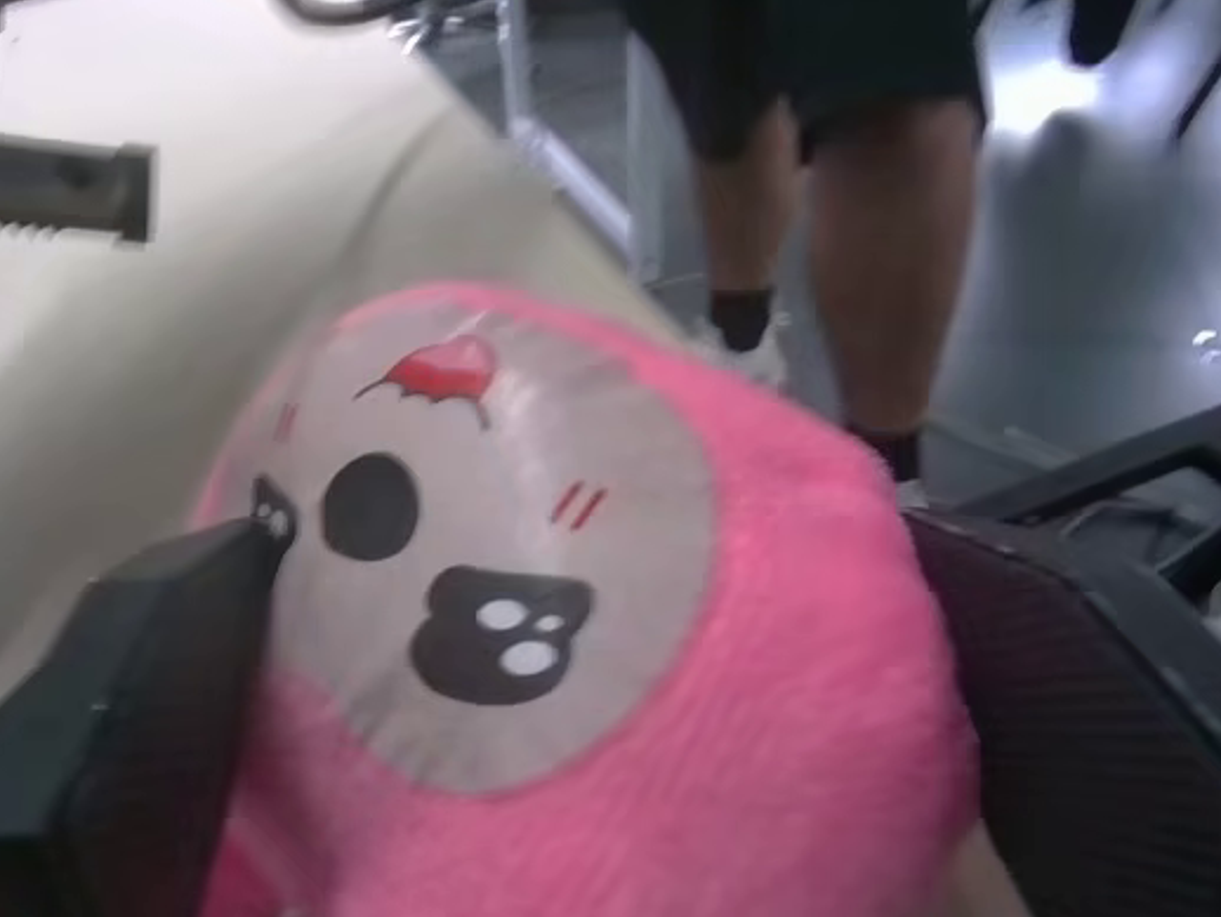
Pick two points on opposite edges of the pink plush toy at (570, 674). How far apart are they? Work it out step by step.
Real size ≈ 6.0 cm
Endpoints: (268, 658), (956, 695)
Apparent size = √((956 - 268)² + (695 - 658)²) = 689 px
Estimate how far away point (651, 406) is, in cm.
8.6
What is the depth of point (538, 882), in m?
0.067
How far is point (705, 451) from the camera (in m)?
0.083
